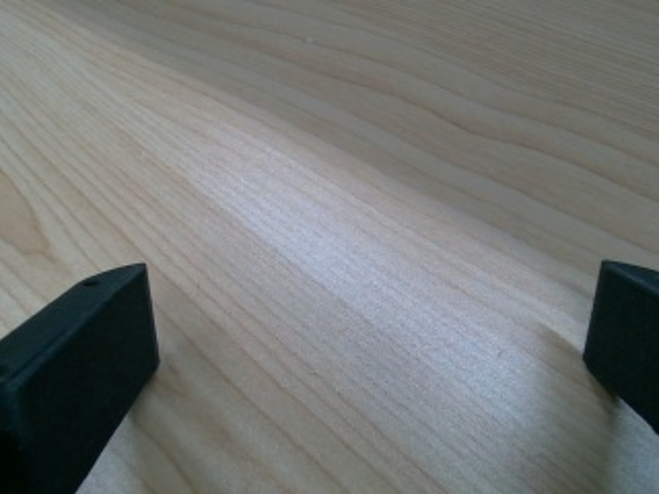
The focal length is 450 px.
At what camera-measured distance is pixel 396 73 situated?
14.9 cm

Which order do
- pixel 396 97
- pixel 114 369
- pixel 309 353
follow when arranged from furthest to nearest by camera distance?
pixel 396 97 > pixel 309 353 > pixel 114 369

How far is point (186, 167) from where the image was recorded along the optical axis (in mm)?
121

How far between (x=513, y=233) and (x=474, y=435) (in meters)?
0.05

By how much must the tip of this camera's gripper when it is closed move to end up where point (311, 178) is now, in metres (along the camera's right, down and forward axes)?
(-0.013, -0.025, 0.007)

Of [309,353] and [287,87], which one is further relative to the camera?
[287,87]

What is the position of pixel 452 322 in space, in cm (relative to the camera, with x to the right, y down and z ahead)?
(2.6, 1.6, 9.6)

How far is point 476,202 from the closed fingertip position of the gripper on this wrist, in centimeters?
3.5

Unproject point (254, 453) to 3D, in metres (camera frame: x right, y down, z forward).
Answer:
(-0.014, 0.038, 0.081)

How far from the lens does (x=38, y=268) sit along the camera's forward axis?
103 mm

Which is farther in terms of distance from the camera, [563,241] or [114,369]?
[563,241]

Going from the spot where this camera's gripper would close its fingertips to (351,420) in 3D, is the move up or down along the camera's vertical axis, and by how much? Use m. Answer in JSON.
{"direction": "down", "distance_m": 0.027}

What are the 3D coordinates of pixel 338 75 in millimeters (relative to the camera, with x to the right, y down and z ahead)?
(3, -57, 147)

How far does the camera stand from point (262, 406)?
0.09 meters

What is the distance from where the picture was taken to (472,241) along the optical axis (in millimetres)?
109

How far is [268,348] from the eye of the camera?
3.64 inches

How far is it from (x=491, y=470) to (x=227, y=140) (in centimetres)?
10.3

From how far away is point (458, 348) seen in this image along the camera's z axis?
0.305ft

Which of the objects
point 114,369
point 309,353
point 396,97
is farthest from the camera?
point 396,97

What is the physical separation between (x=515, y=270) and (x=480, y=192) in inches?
0.96

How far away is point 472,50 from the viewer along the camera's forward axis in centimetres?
15.7

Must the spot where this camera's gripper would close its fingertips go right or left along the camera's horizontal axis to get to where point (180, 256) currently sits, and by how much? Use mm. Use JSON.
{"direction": "left", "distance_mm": 44}

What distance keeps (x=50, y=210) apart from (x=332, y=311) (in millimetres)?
77

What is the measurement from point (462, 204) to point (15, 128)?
0.425ft

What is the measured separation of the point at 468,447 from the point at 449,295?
3.2 cm

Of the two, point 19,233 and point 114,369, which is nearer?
point 114,369

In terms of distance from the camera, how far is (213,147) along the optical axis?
0.413 feet
